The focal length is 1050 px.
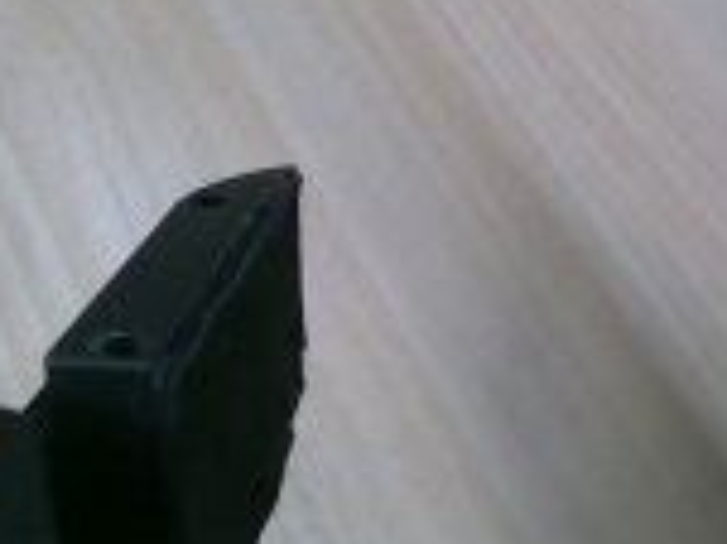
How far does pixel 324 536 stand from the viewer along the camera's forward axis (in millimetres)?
152

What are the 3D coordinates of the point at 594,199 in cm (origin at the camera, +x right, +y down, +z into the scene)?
(3.4, -1.1, 15.0)

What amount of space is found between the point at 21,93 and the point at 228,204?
105 millimetres

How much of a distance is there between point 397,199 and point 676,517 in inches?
2.38

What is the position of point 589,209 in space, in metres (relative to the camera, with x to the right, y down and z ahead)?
(0.033, -0.009, 0.150)

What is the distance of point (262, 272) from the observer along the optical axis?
0.287 ft

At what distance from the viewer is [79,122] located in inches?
7.07

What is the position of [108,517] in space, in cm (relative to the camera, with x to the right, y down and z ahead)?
(-1.7, 1.6, 7.4)

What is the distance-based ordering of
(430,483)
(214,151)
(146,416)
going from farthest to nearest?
(214,151), (430,483), (146,416)

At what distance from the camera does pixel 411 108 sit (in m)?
0.162

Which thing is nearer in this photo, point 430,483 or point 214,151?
point 430,483

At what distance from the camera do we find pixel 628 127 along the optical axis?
151 mm

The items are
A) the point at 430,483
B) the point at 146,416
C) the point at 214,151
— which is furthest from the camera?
the point at 214,151

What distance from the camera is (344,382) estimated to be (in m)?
0.156

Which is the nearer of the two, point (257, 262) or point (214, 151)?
point (257, 262)

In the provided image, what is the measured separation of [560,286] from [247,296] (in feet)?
0.245

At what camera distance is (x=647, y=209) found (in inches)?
5.81

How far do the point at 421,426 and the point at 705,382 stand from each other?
40 mm

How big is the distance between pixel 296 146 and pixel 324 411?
0.136 ft

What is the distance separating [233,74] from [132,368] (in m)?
0.110

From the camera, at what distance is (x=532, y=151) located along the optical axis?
155mm

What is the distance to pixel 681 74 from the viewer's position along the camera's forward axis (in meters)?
0.150

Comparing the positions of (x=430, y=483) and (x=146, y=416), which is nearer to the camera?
(x=146, y=416)
